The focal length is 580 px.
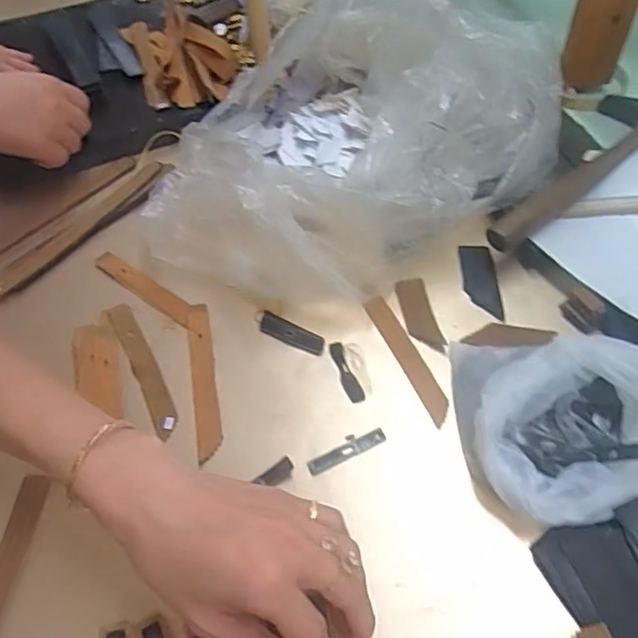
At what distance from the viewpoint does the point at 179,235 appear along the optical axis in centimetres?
48.0

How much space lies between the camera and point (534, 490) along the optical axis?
328 mm

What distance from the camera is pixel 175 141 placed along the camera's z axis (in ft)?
1.867

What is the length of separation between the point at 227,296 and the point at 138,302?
71 mm

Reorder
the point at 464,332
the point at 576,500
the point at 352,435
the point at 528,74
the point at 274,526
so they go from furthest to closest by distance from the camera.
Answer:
the point at 528,74, the point at 464,332, the point at 352,435, the point at 576,500, the point at 274,526

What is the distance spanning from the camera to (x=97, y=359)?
0.432 metres

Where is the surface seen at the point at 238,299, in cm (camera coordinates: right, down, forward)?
(-6.4, -1.6, 46.2)

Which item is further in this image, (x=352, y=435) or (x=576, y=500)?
(x=352, y=435)

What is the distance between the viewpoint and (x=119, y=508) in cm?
29.0

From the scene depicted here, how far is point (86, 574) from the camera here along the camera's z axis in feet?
1.131

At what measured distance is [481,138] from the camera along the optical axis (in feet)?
1.448

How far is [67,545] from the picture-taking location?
35.6 cm

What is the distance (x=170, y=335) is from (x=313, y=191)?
0.507 ft

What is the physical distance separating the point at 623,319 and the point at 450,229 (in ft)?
0.476

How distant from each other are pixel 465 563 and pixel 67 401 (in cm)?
24.4

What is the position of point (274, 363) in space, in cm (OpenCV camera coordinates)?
(-3.3, 3.2, 42.3)

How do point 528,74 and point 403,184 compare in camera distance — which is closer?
point 403,184

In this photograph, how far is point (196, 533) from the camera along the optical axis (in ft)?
0.922

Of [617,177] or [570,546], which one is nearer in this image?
[570,546]

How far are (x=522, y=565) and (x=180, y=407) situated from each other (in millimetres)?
241

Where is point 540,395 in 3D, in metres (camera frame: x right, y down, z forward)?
(0.137, 0.047, 0.353)

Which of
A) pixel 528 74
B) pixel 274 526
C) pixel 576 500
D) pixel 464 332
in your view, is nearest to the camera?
pixel 274 526

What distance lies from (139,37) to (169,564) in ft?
1.941
